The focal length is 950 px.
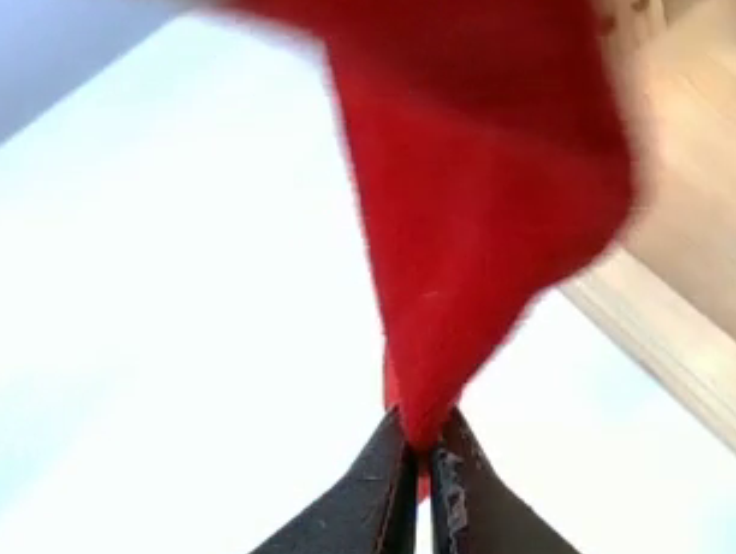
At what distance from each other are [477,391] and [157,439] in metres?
0.15

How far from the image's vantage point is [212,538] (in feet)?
1.33

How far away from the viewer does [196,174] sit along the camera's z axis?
553 millimetres

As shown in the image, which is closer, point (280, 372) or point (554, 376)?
point (554, 376)

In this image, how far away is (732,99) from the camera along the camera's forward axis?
432 mm

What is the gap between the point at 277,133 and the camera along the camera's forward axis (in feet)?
1.79

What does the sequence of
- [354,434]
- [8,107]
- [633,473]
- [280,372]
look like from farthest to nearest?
[8,107]
[280,372]
[354,434]
[633,473]

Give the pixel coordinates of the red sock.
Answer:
[460,143]

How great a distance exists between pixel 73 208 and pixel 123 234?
52 mm

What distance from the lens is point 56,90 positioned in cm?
72.5

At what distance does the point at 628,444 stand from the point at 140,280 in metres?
0.28

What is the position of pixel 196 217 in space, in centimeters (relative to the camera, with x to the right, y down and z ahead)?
(-9.4, -3.2, 53.1)

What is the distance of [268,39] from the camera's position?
0.60m

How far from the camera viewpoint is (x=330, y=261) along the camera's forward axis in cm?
47.3

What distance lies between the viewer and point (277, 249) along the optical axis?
1.616ft

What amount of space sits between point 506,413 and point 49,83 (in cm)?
48.6

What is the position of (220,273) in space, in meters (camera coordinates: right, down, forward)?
(-0.076, -0.002, 0.498)

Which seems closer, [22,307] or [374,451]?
[374,451]
